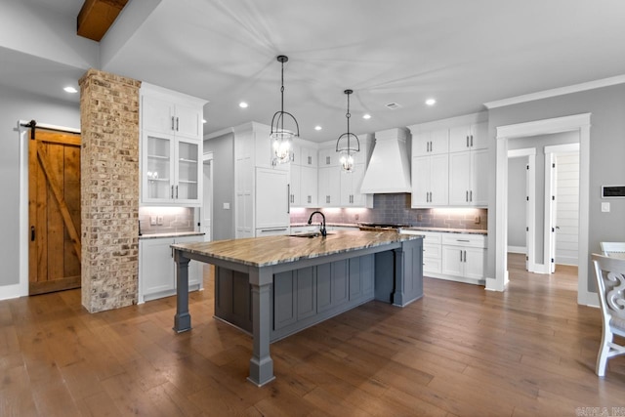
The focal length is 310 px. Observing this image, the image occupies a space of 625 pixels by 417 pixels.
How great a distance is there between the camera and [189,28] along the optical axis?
2.71 meters

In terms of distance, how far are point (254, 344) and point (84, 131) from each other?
3374 millimetres

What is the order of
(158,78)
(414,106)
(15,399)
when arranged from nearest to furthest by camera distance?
1. (15,399)
2. (158,78)
3. (414,106)

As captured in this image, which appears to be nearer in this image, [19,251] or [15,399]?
[15,399]

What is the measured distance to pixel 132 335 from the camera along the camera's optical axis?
2969 millimetres

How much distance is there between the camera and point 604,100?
12.5 feet

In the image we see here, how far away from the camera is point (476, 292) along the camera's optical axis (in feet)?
14.9

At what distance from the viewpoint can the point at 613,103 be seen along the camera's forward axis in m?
3.77

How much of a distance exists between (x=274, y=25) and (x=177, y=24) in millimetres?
844

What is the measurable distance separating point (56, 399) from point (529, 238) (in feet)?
23.6

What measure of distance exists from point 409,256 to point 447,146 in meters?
2.52

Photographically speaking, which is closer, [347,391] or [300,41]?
[347,391]

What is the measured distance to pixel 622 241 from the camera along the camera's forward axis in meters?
3.71

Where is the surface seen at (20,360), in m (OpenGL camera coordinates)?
(-2.36, -1.23, -2.47)

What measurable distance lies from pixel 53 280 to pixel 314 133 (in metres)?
5.07

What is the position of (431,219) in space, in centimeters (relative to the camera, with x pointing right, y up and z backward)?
(235, -21, -608)

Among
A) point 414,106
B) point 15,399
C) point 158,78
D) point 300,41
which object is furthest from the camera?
point 414,106

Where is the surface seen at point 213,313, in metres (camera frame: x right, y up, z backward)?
(-1.15, -1.23, -3.57)

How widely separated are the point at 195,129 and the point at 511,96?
4531 mm

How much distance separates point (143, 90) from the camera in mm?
3934

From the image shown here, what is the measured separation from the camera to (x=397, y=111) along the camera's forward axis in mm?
5039

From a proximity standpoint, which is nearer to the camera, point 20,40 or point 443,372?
point 443,372

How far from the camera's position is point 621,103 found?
372 centimetres
